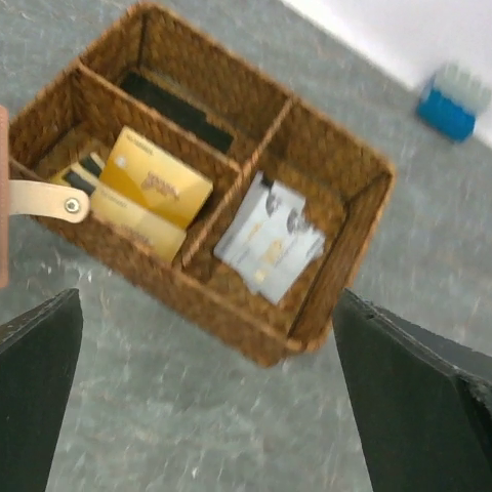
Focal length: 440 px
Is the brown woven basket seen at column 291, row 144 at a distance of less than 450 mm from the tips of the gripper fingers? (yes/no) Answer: yes
